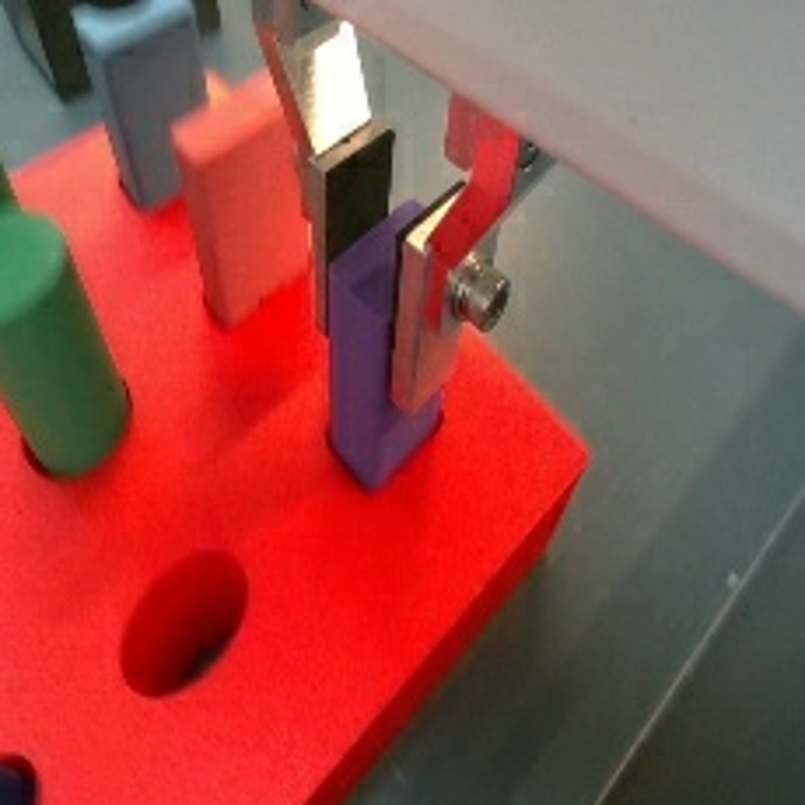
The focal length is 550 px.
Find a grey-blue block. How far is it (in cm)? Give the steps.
Position in the image: (148, 89)
Endpoints: (103, 110), (203, 93)
Span in pixels = sqrt((203 - 103)^2 + (110 - 93)^2) = 101 px
Physical span: about 4.0 cm
Depth = focal length * physical span / span in pixels = 550 * 4.0 / 101 = 21.8 cm
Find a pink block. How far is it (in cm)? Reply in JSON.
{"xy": [232, 211], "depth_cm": 18.4}
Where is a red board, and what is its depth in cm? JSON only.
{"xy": [439, 614], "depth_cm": 15.7}
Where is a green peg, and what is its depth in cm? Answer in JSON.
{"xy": [33, 334], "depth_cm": 14.4}
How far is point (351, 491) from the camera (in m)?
0.174
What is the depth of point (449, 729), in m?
0.187
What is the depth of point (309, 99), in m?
0.120
